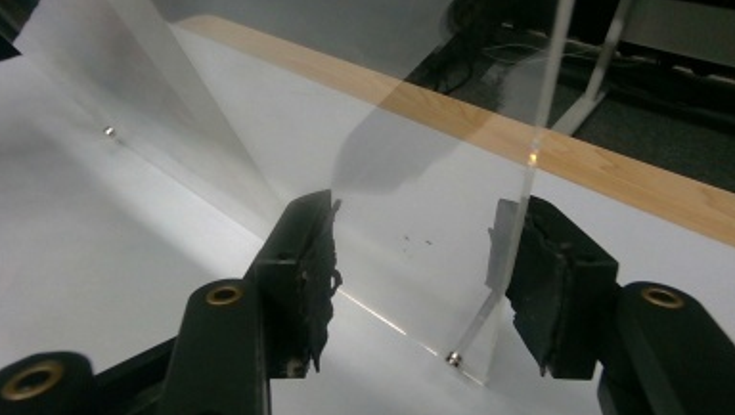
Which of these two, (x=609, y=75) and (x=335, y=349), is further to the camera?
(x=609, y=75)

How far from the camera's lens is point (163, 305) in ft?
0.744

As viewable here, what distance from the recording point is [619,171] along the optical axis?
0.332 m

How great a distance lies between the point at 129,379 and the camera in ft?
0.209

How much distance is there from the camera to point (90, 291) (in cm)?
23.3

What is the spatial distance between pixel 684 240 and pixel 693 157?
1.415 meters

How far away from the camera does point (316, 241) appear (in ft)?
0.280

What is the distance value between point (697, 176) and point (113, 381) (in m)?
1.628

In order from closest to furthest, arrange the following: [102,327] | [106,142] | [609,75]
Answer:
1. [102,327]
2. [106,142]
3. [609,75]

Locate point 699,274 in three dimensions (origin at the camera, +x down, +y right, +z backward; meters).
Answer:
(0.039, 0.192, -0.235)

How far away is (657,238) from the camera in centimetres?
25.5

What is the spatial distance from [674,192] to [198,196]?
0.352 metres

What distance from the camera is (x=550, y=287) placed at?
7.7 centimetres

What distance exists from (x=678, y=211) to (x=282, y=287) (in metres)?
0.330

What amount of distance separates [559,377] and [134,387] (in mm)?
75

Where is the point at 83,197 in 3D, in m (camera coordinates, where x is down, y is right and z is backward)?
(-0.007, -0.197, -0.289)

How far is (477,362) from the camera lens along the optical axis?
7.48 inches

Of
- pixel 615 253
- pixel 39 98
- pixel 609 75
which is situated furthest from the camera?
pixel 609 75

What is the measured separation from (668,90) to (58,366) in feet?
6.719

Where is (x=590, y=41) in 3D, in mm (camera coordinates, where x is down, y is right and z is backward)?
(-755, 1010, -1852)

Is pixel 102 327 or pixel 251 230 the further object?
pixel 251 230

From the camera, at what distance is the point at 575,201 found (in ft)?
0.916

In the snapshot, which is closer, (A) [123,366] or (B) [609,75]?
(A) [123,366]
